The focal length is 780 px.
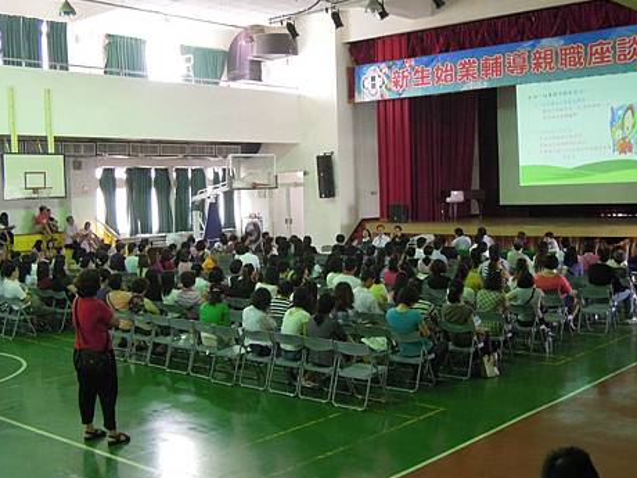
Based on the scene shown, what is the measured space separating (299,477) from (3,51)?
14926 millimetres

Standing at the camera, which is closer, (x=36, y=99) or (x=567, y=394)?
(x=567, y=394)

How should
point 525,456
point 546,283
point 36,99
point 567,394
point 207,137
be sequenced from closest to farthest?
point 525,456, point 567,394, point 546,283, point 36,99, point 207,137

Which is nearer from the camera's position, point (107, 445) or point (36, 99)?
point (107, 445)

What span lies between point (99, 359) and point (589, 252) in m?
9.18

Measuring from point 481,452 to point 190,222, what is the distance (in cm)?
1708

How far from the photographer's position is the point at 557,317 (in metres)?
9.17

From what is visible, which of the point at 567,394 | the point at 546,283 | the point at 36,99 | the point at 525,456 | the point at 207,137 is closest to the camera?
the point at 525,456

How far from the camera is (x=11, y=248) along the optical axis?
666 inches

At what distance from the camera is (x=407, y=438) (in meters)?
6.19

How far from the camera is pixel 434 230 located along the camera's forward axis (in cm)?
1907

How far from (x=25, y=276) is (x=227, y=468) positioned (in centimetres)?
752

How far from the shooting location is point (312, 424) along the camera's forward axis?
6.65 meters

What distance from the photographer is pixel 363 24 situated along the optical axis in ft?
66.7

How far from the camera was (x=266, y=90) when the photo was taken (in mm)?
20810

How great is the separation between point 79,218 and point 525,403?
15.0m

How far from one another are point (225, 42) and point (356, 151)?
487cm

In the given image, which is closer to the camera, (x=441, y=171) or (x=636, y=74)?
(x=636, y=74)

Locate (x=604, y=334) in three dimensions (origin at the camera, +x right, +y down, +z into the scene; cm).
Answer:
(365, 122, 997)

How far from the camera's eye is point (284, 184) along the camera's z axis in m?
22.0

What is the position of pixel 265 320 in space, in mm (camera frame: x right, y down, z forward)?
(-540, 827, 7869)

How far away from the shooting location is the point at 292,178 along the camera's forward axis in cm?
2175

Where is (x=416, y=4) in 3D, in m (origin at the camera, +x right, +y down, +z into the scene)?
(2.28, -5.47, 18.15)
